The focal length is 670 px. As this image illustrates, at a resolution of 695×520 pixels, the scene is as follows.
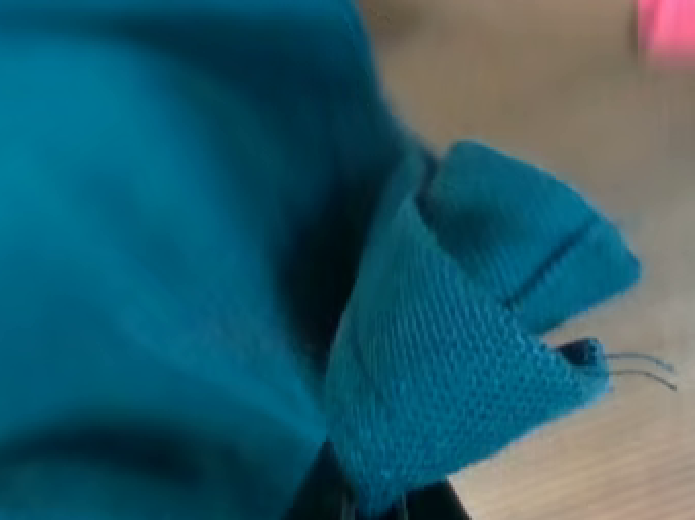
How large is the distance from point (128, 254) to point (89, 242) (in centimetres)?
2.1

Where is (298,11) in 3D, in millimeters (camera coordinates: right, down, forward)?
(-24, -123, 323)

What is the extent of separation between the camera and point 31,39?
0.329 metres

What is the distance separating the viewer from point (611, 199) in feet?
1.063

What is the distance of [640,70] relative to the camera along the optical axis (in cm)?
30.9

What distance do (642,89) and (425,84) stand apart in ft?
0.348

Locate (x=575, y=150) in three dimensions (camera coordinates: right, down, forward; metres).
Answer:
(0.114, -0.055, 0.322)

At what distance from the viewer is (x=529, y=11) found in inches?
12.31

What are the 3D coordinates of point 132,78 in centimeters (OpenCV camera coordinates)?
(-10.2, -8.7, 31.8)

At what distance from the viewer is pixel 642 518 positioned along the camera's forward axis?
355 millimetres

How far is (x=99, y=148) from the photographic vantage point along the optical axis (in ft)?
1.057

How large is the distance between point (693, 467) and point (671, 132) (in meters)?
0.176

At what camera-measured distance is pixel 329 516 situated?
6.9 cm

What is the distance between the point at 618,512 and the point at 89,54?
0.360 metres

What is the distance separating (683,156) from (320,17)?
0.629ft

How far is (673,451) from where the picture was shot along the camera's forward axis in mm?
345

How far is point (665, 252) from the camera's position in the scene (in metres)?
0.325

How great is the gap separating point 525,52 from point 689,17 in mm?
77
